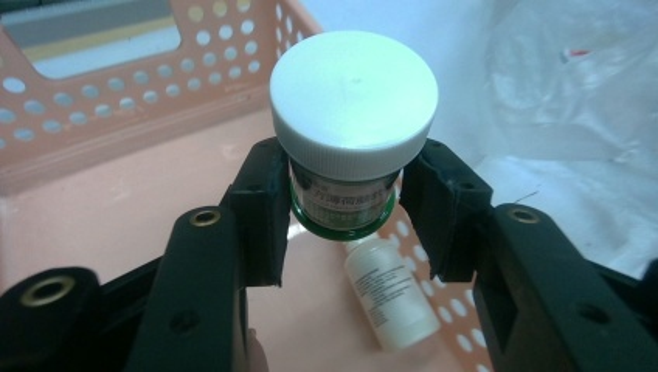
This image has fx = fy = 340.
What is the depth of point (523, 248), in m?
0.061
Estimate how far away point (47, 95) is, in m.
0.195
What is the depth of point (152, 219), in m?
0.204
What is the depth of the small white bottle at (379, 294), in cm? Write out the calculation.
Real size ≈ 3.1 cm
Opposite edges: (360, 304), (415, 277)
Apparent size = √((415 − 360)² + (304 − 277)²) = 61 px
Depth = focal length × real size / apparent size = 340 × 3.1 / 61 = 17.3 cm
